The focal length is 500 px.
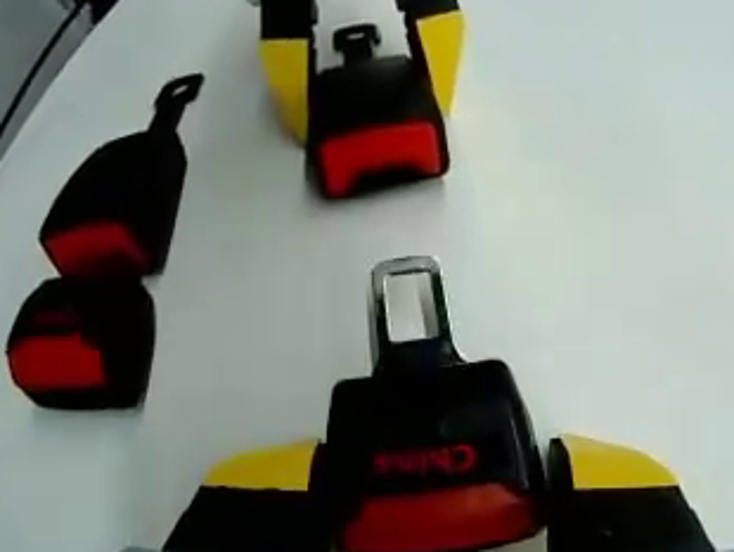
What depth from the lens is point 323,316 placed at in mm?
166

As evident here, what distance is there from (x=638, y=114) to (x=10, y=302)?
0.31 metres

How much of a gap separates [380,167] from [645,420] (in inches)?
4.91

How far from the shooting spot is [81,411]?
154 millimetres

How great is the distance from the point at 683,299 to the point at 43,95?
45.1cm

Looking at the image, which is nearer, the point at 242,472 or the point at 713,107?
the point at 242,472

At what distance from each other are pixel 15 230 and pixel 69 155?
61 millimetres

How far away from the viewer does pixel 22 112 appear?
1.070 feet

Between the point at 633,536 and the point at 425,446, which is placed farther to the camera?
the point at 425,446

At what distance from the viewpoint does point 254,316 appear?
0.557 feet

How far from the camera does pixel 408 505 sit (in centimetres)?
9.8

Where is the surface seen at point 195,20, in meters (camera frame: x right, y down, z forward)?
(-0.147, -0.206, 0.358)

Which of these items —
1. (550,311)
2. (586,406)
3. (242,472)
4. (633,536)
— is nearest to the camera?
(633,536)

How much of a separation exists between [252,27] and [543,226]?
26.6cm

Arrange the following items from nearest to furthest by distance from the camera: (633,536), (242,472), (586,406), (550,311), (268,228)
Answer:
(633,536), (242,472), (586,406), (550,311), (268,228)

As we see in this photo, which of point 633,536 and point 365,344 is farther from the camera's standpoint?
point 365,344

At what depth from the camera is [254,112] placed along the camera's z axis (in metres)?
0.25

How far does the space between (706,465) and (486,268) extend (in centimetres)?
9.7

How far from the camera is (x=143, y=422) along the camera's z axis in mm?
150

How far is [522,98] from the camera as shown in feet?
0.73

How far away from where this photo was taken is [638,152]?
18.9 cm

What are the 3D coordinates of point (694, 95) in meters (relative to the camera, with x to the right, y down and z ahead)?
(0.171, -0.093, 0.210)

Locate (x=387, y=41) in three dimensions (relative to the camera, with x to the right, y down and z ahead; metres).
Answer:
(0.010, -0.138, 0.274)
